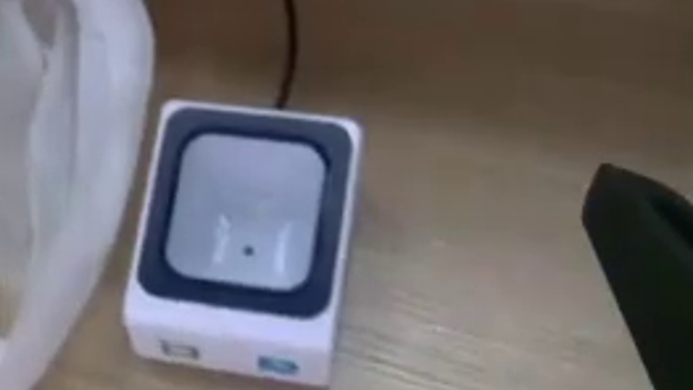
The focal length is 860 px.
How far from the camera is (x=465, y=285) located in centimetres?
43.9

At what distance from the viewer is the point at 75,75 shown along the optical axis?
44.7cm

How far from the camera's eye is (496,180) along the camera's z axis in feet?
1.527

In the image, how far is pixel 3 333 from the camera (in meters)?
0.342

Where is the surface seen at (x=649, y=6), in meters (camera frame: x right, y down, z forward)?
(0.162, -0.103, 0.520)

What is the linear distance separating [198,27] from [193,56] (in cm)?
2.0

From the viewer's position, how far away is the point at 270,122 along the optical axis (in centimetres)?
39.1

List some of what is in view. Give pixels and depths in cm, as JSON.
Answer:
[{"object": "scanner", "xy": [243, 246], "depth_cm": 37.4}]

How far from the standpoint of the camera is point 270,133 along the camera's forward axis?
39.0 centimetres

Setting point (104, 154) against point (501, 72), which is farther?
point (501, 72)

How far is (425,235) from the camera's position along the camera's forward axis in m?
0.449

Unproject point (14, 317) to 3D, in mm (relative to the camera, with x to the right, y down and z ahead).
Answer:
(-146, 54, 360)

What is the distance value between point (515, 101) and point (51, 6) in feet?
0.845

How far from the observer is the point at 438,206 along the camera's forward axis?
45.7 centimetres

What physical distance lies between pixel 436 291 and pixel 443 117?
0.324 ft

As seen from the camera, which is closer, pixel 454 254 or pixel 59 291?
pixel 59 291

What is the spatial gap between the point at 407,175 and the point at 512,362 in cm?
10.8
